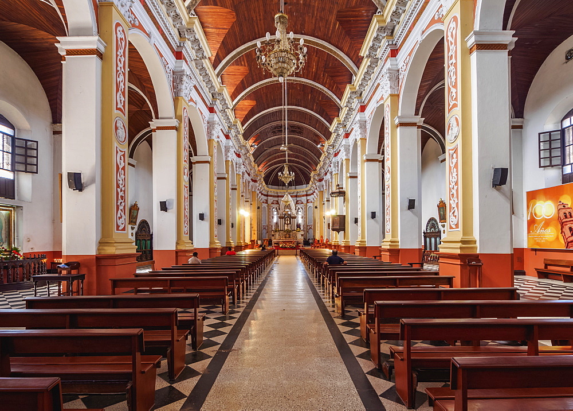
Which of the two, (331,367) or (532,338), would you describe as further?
(331,367)

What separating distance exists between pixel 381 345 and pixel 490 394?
2.51 metres

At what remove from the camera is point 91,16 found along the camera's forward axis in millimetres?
5953

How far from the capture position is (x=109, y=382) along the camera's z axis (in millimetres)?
2586

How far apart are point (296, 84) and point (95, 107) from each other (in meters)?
15.0

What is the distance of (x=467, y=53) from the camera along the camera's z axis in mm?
6145

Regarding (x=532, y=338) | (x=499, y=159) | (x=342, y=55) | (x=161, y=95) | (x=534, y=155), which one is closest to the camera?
(x=532, y=338)

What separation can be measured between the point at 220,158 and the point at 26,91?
764 centimetres

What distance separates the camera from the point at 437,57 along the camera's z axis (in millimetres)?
10133

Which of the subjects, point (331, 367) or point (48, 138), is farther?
point (48, 138)

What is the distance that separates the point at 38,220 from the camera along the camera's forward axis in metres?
12.9

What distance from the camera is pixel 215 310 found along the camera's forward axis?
6734mm

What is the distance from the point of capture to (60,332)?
2.36m

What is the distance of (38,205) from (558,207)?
1658cm

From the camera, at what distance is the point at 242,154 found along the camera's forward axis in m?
23.2

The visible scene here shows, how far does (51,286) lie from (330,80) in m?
13.7

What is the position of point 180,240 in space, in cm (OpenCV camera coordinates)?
(-296, 96, 1043)

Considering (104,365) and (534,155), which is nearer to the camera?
(104,365)

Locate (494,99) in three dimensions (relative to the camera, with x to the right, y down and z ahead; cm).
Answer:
(326, -166, 588)

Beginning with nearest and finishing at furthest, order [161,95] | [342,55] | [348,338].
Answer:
[348,338] < [161,95] < [342,55]

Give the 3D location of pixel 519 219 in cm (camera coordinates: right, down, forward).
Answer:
(769, 46, 1238)

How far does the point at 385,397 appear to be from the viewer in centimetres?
295

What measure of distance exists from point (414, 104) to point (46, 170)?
1248 centimetres
